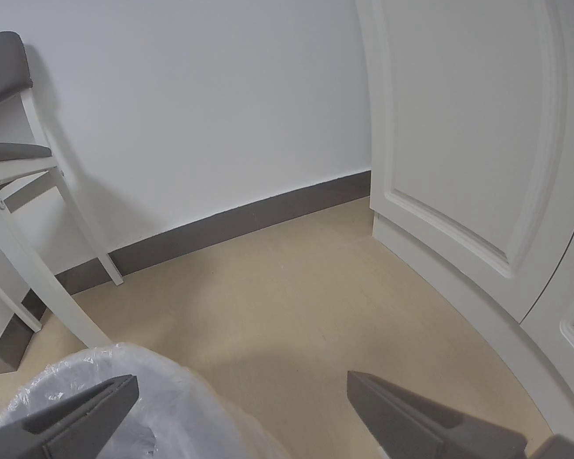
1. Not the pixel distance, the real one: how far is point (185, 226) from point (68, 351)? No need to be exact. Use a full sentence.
Measured in 3D, the distance from point (185, 226) to point (68, 351) is 469 mm.
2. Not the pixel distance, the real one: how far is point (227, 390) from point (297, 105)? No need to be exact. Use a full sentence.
Measured in 3D, the distance from point (227, 390) to point (297, 105) is 679 mm.
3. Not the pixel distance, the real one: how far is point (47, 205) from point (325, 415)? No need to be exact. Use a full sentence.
Measured in 3D, the distance from point (47, 205) to point (325, 415) is 800 mm.
